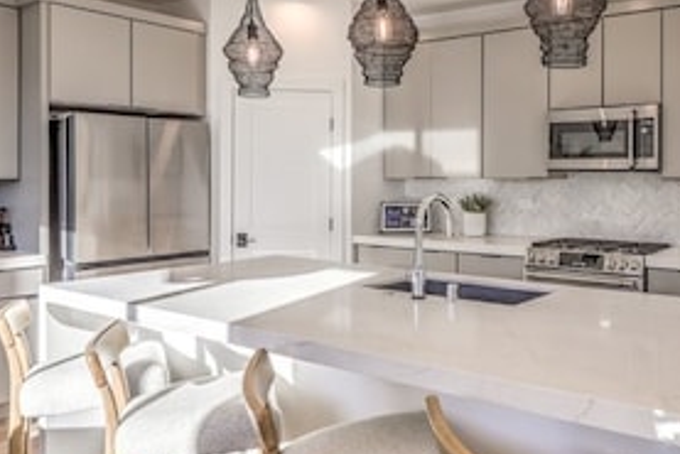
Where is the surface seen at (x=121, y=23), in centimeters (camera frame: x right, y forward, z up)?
(-129, 442, 126)

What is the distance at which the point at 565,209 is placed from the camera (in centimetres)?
437

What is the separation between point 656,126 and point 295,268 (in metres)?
2.19

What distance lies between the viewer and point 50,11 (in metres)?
4.18

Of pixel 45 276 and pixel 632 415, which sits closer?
pixel 632 415

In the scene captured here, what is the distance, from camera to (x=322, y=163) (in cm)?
493

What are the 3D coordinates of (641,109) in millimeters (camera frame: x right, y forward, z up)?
(1747, 3653, 680)

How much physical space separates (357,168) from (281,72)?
0.85 metres

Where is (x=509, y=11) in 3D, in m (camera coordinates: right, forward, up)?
(1.21, 4.62, 1.54)

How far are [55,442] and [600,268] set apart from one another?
283 cm

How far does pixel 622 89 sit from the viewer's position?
376 cm

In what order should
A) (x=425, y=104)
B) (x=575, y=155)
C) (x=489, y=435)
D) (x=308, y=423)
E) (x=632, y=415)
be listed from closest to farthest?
1. (x=632, y=415)
2. (x=489, y=435)
3. (x=308, y=423)
4. (x=575, y=155)
5. (x=425, y=104)

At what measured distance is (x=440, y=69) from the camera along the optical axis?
15.2 ft

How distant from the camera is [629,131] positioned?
3705 millimetres

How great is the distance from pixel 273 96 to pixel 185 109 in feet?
1.90

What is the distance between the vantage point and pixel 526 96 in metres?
4.20

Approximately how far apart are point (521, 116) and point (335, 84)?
1.39m

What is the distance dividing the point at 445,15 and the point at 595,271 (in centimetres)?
243

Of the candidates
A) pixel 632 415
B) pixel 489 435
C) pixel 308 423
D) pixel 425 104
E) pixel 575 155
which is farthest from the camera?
pixel 425 104

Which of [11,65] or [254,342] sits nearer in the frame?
[254,342]

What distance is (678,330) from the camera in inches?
67.1

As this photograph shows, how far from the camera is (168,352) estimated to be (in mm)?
2836

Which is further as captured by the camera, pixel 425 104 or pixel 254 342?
pixel 425 104
